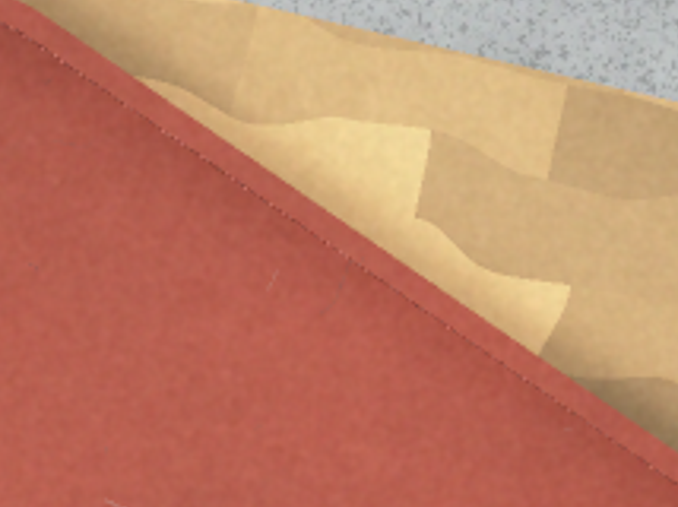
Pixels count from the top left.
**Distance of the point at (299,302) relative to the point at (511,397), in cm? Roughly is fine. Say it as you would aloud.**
Five centimetres.

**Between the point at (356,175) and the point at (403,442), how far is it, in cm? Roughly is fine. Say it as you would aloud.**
Six centimetres.

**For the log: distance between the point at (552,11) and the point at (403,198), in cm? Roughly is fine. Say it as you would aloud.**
Five centimetres.

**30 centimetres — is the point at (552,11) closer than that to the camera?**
Yes.

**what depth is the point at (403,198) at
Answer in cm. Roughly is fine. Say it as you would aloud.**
Twenty-five centimetres.

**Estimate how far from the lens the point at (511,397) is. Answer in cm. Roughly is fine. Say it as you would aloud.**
Twenty-six centimetres.

